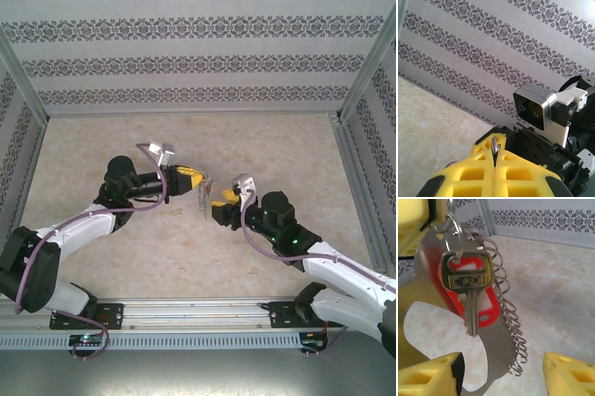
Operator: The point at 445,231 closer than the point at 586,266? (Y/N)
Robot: Y
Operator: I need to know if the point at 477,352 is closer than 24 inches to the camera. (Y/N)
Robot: Y
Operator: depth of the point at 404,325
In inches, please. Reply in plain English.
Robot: About 18.3 inches.
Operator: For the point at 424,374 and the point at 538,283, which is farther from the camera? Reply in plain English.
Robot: The farther one is the point at 538,283.
